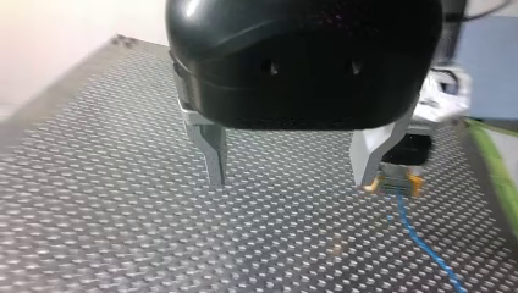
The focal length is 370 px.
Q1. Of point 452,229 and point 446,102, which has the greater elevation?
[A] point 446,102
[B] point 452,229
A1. A

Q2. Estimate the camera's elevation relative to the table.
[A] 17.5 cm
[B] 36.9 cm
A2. B

